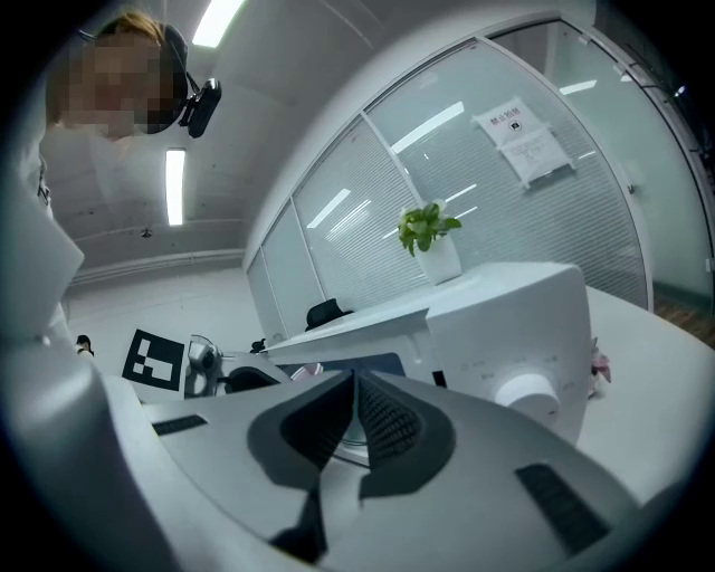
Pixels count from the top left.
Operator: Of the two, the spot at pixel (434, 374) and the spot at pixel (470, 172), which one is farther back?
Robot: From the camera's viewpoint, the farther of the spot at pixel (434, 374) and the spot at pixel (470, 172) is the spot at pixel (470, 172).
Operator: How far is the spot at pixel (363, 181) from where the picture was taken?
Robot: The distance from the camera to the spot at pixel (363, 181) is 110 centimeters.
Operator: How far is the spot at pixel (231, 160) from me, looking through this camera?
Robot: By my estimate, the spot at pixel (231, 160) is 182 centimeters from the camera.
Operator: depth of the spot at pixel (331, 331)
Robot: From the viewpoint of this photo, the spot at pixel (331, 331) is 22 centimeters away.
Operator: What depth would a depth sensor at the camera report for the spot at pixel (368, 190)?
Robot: The camera sees the spot at pixel (368, 190) at a depth of 109 centimeters.
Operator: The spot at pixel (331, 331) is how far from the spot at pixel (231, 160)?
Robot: A string stretched from the spot at pixel (231, 160) to the spot at pixel (331, 331) would measure 318 centimeters.
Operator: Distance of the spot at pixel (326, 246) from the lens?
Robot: The camera is separated from the spot at pixel (326, 246) by 143 centimeters.
